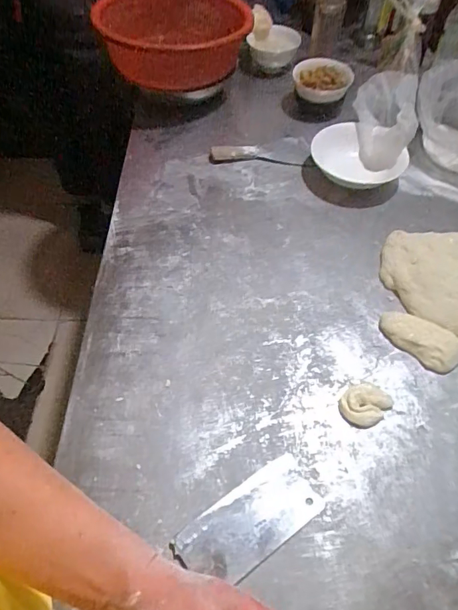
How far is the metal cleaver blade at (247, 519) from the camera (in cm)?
53.3
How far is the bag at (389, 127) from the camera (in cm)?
85.9
